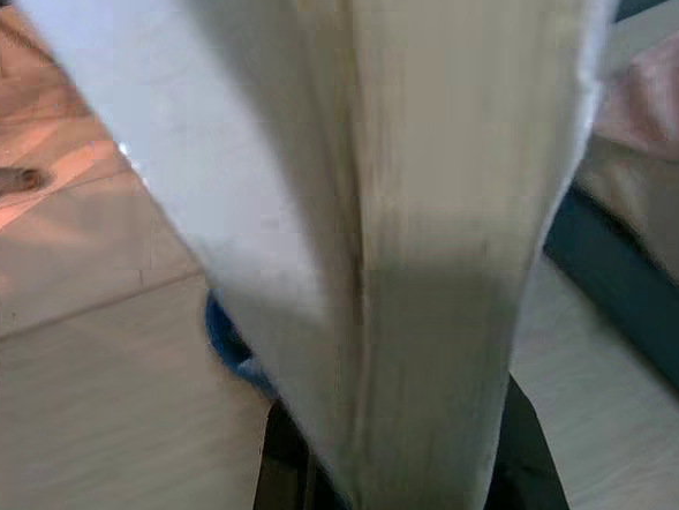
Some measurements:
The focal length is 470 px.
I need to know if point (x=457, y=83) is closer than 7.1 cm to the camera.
yes
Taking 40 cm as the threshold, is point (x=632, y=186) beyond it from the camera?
yes
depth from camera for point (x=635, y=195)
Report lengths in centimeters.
Close to 71.5 cm.
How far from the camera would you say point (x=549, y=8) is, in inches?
1.9 in or so.
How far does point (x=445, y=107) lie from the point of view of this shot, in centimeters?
5.3 cm, roughly.
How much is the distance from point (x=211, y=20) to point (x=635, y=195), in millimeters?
Close to 808 mm.
